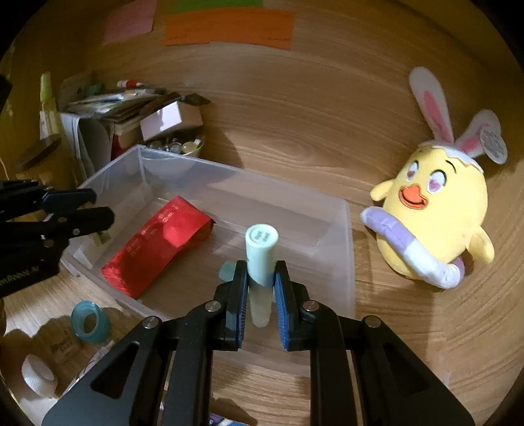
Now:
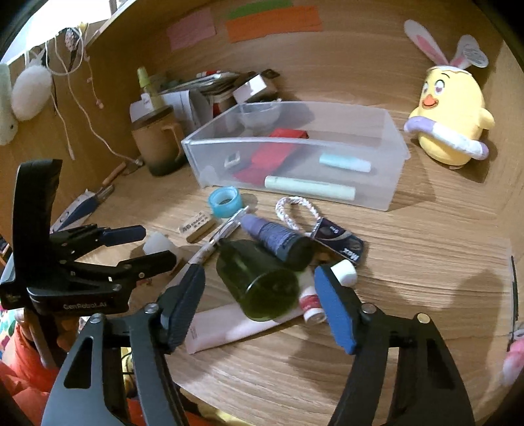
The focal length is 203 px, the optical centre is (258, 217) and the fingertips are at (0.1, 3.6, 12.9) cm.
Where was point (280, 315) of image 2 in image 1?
out of view
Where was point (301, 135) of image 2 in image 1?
[203, 223]
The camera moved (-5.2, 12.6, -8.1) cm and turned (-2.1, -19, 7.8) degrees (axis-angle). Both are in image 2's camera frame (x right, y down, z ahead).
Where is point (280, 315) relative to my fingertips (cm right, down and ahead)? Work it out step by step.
Match in image 1: out of view, so can't triangulate
Estimated depth ≈ 11.9 cm
Right of the camera ≈ 1.4 cm
Down from the camera ≈ 6.3 cm
Offset = (right, down, depth) − fingertips = (1.4, 6.3, 11.9) − (0.1, 3.6, 12.9) = (1.3, 2.7, -1.0) cm
If I closed now, would that point be between the fingertips? no
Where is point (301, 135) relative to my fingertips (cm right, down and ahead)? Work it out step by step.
Match in image 1: (203, 223)
Lens distortion: too large to triangulate
Estimated depth ≈ 28.8 cm
Right of the camera ≈ 6.5 cm
Down from the camera ≈ -12.5 cm
Offset = (right, down, depth) − fingertips = (6.5, -12.5, 28.8) − (0.1, 3.6, 12.9) = (6.4, -16.1, 15.9) cm
If I closed now, would that point be between the fingertips? no
